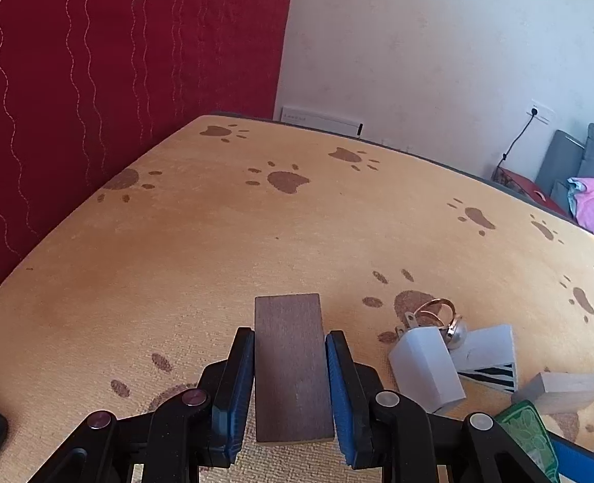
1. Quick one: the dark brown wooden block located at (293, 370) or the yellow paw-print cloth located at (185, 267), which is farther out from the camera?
the yellow paw-print cloth
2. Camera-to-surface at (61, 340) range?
about 13.0 centimetres
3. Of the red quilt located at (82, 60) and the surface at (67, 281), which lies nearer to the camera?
the surface at (67, 281)
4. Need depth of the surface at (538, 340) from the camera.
about 19.0 centimetres
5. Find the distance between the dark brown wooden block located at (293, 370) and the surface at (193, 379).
about 5.7 centimetres
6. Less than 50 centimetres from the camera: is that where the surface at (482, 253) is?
yes
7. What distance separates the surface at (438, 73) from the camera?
about 127.9 centimetres
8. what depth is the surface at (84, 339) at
about 13.5 centimetres
